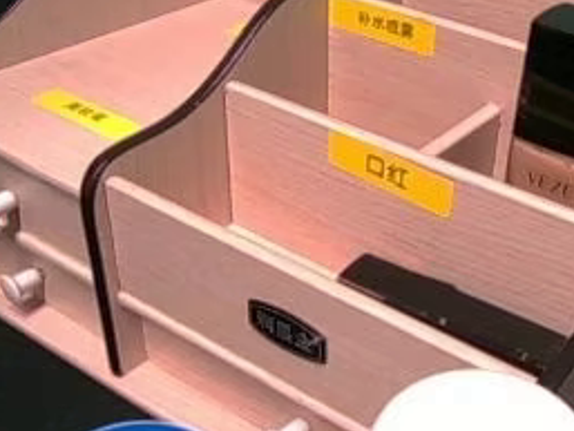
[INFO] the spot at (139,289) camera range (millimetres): 314
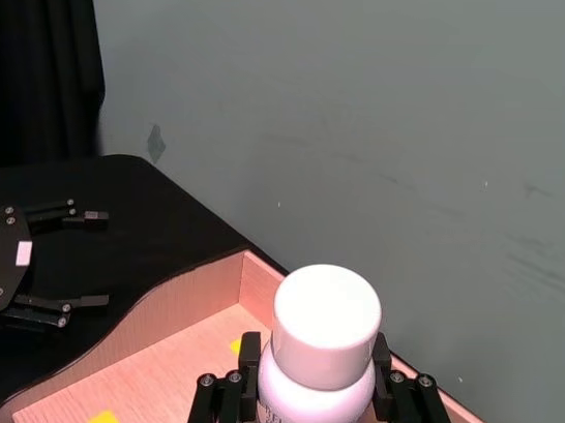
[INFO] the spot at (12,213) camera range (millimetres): 308
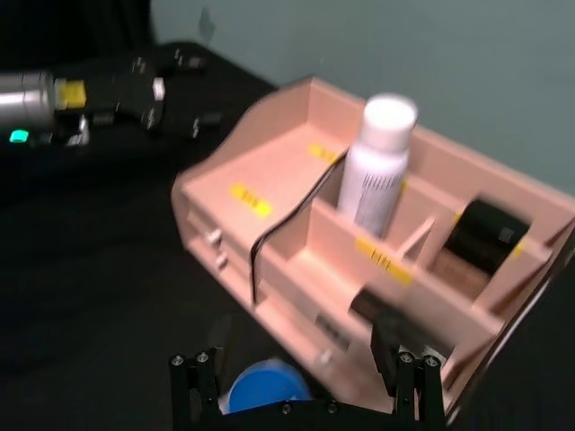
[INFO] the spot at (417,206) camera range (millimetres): 289
